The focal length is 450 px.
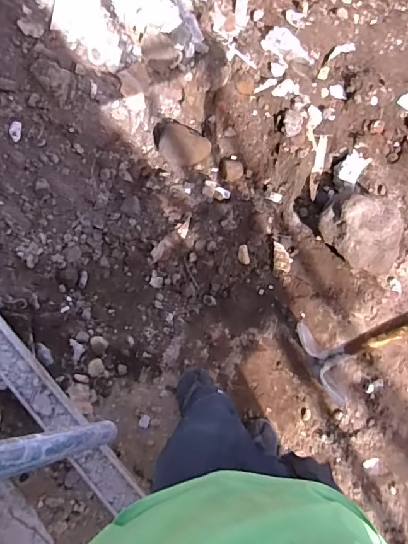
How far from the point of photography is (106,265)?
144.7cm

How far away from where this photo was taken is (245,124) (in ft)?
4.933

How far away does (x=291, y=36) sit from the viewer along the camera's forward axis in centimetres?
146.9

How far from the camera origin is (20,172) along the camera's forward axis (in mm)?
1328

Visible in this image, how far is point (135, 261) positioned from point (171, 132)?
0.436m

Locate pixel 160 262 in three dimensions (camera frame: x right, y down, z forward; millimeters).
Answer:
(-139, -30, 1430)

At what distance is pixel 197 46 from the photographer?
138.9 centimetres

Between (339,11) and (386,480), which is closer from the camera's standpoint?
(386,480)

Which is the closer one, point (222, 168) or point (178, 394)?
point (178, 394)

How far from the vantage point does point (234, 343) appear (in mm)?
1408

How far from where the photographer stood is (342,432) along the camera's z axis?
1.290 meters

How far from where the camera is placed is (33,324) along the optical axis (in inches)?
50.39

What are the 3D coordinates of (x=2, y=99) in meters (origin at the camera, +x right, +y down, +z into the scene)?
(-0.573, -0.493, 1.284)

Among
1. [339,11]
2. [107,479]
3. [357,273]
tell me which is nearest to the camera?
[107,479]

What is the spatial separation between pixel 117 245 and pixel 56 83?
0.497 m

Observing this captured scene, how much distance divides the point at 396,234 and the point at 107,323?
0.918 meters

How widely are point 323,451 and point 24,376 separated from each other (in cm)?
84.9

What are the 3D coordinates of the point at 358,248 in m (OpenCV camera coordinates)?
(0.456, -0.071, 1.306)

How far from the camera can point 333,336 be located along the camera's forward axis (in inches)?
54.46

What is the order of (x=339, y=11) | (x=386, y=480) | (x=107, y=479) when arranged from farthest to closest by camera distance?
1. (x=339, y=11)
2. (x=386, y=480)
3. (x=107, y=479)

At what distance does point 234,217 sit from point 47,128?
0.622 meters

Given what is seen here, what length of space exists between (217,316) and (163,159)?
1.787ft
